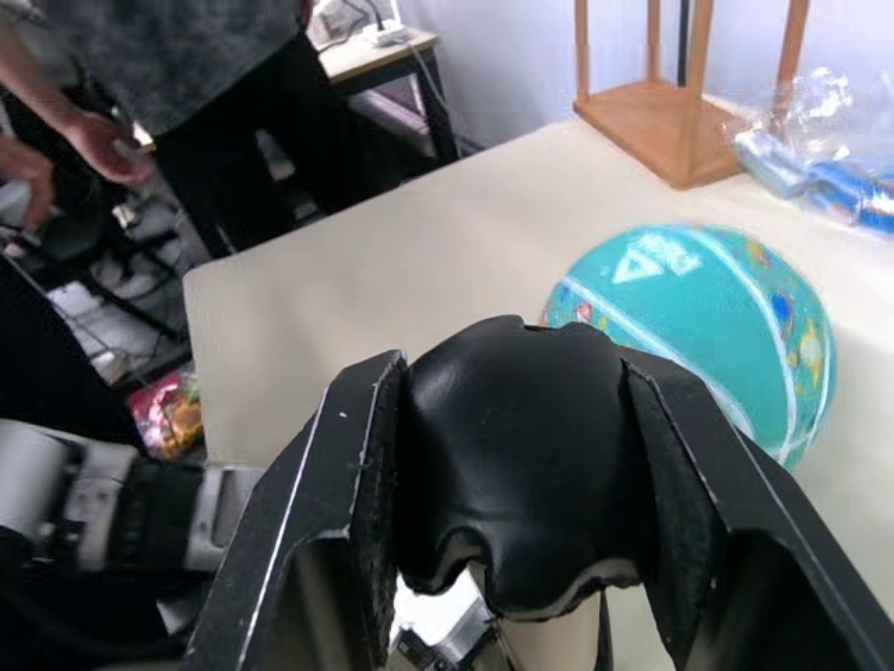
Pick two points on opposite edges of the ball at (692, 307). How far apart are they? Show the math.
True span ≈ 15.2 cm
Endpoints: (593, 249), (833, 390)
Span in the image = √((833 - 593)² + (390 - 249)²) = 278 px
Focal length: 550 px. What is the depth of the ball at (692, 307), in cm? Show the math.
Depth = focal length · true span / span in the image = 550 · 15.2 / 278 = 30.1 cm
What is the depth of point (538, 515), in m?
0.065
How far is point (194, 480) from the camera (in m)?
0.310
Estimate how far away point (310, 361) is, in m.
0.556
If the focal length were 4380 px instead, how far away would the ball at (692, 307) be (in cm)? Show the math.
Depth = focal length · true span / span in the image = 4380 · 15.2 / 278 = 239.5 cm
